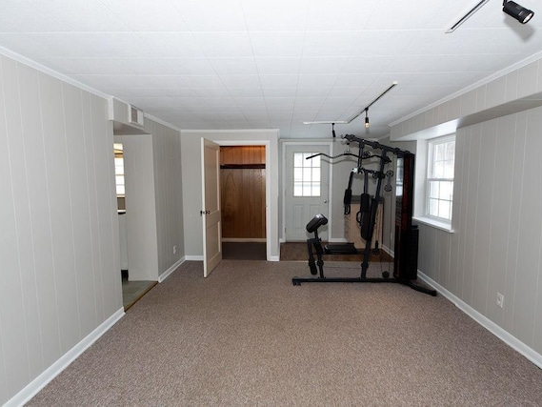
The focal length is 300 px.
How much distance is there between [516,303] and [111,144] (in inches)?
155

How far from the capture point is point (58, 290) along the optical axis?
2.26 metres

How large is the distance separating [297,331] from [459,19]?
256 cm

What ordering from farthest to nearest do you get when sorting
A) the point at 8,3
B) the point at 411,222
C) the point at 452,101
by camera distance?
the point at 411,222 > the point at 452,101 > the point at 8,3

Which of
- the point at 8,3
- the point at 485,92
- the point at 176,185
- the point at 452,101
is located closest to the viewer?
the point at 8,3

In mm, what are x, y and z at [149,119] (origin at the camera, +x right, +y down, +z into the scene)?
(-1545, -1065, 3805)

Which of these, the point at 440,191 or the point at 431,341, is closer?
the point at 431,341

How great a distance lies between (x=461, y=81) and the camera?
94.4 inches

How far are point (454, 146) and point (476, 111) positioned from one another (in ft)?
3.74

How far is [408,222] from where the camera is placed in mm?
3816

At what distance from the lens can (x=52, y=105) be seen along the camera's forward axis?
2.23 meters

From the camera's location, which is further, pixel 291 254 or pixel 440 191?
pixel 291 254

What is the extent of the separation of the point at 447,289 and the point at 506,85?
232 centimetres

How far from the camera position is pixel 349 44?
176 centimetres

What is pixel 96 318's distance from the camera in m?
2.71

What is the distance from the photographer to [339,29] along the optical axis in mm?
1584

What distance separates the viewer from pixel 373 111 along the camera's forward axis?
3523 millimetres

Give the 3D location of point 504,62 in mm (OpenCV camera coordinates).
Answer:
(1608, -971, 1986)

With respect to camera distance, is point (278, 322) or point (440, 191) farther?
point (440, 191)

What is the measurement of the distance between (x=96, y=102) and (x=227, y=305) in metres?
2.40

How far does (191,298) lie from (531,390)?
312cm

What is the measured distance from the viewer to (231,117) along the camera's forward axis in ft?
12.8

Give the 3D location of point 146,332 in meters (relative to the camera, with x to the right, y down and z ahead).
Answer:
(-1.16, 1.20, 2.79)
